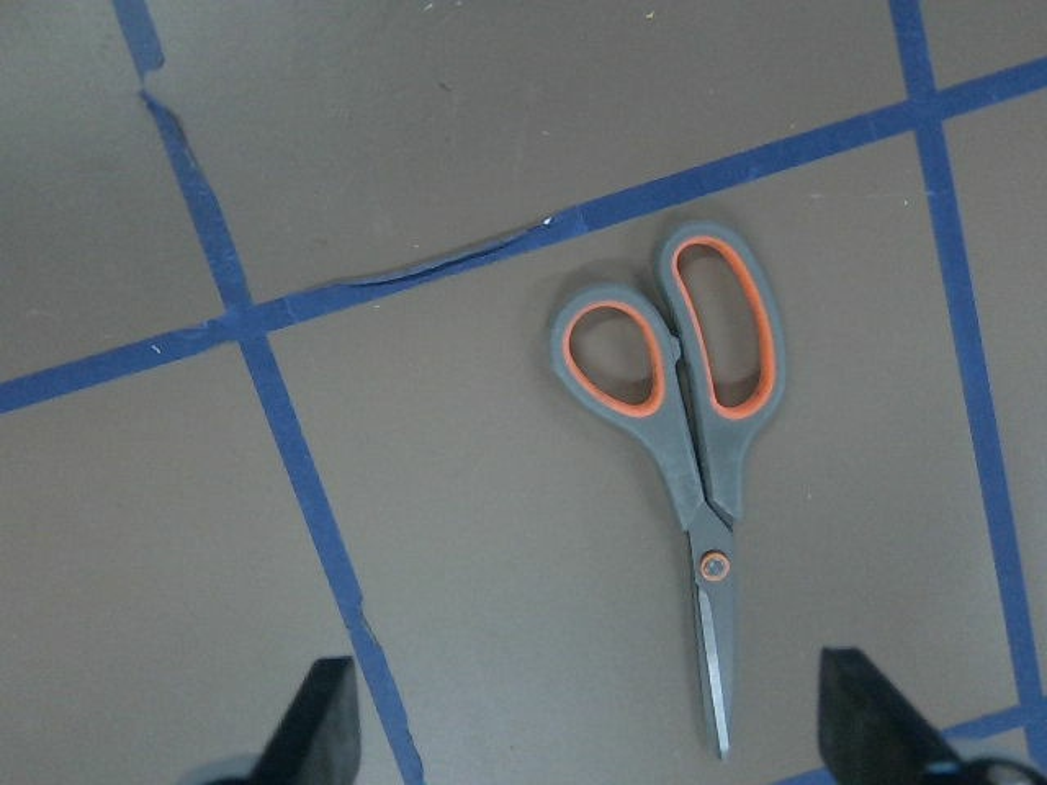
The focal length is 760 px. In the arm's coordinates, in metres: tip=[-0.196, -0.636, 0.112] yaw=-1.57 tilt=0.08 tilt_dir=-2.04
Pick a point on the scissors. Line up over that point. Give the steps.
Scissors: at (696, 437)
Where the gripper would land: (539, 512)
Error right in the picture ≈ 0.055 m
Error up in the picture ≈ 0.027 m
Picture right, in the arm's axes = (cos(yaw), sin(yaw)) = (cos(-1.57), sin(-1.57)) = (0.001, -1.000)
Picture up, in the arm's axes = (-sin(yaw), cos(yaw)) = (1.000, 0.001)
Move = error right · picture right + error up · picture up = 0.055 · (0.001, -1.000) + 0.027 · (1.000, 0.001) = (0.027, -0.055) m
Goal = tip + move = (-0.196, -0.636) + (0.027, -0.055) = (-0.169, -0.691) m
Distance to move = √(0.027² + (-0.055)²) = 0.061 m
Lined up to begin with (within 0.02 m)? 0.061 ≥ 0.02, so no
